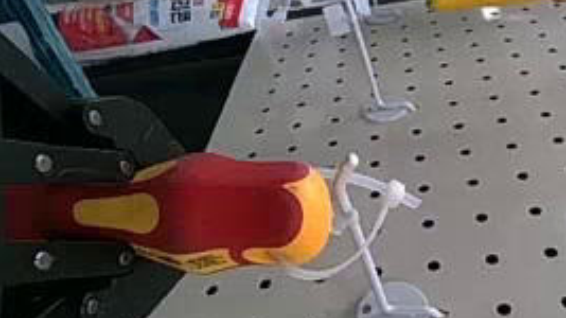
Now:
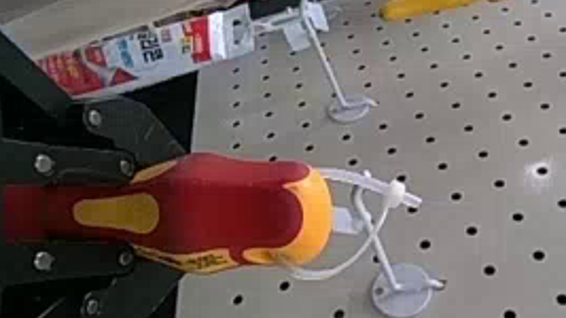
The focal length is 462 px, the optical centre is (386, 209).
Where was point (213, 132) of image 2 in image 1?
[240, 115]
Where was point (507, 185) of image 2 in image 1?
[545, 214]
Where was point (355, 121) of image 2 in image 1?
[387, 123]
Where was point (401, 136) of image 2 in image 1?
[434, 144]
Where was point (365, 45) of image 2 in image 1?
[418, 49]
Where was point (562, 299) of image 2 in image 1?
out of view
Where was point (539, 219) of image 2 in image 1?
out of view
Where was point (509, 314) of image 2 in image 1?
out of view
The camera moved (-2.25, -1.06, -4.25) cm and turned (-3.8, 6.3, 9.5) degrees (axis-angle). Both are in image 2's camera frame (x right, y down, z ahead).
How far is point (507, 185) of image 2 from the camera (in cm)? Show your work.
Same point in image 1: (545, 214)
Lens distortion: small
Without the rotation = (545, 214) rotated by (3.8, -6.3, -9.5) degrees = (487, 162)
Disparity in y = 162 - 185 = -23 px
Pixels from centre = 162 - 209 = -47 px
Depth = (focal length * move down - pixels from centre * move ahead) / disparity = (462 * (-1.06) - (-47) * (-4.25)) / (-23) = (-489.72 - 199.75) / (-23) = -689.47 / (-23) = 30.0 cm
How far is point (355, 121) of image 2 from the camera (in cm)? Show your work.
Same point in image 1: (387, 123)
Lens distortion: small
Without the rotation = (387, 123) rotated by (3.8, -6.3, -9.5) degrees = (319, 95)
Disparity in x = 319 - 355 = -36 px
Pixels from centre = 319 - 386 = -67 px
Depth = (focal length * move right - pixels from centre * move ahead) / disparity = (462 * (-2.25) - (-67) * (-4.25)) / (-36) = (-1039.5 - 284.75) / (-36) = -1324.25 / (-36) = 36.8 cm
